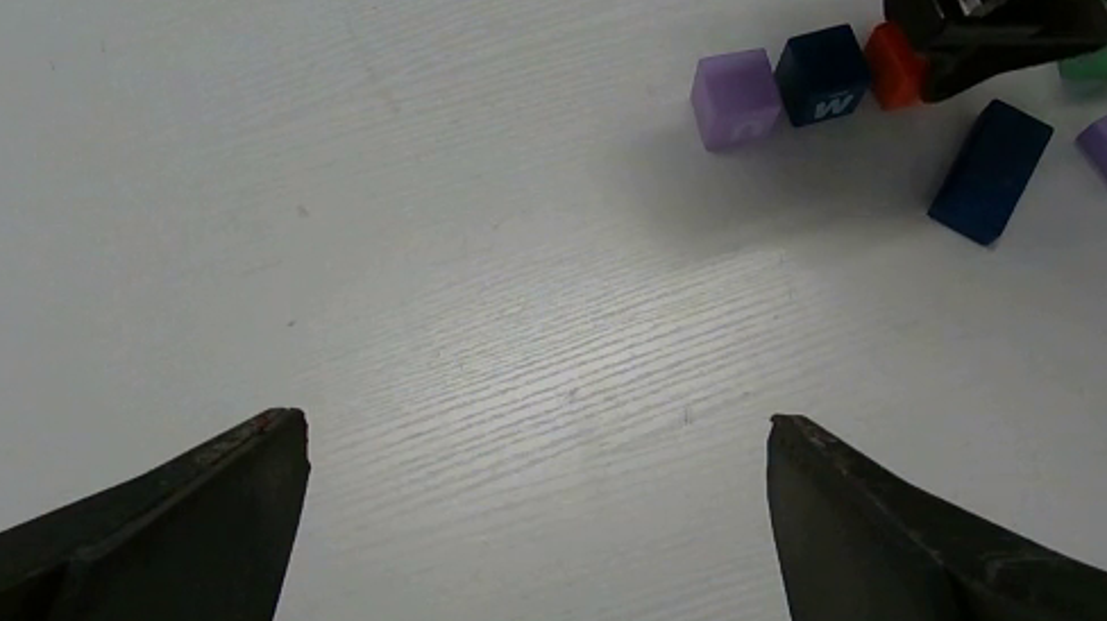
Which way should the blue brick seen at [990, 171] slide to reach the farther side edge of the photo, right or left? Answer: left
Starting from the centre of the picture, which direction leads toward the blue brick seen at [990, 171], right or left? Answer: right
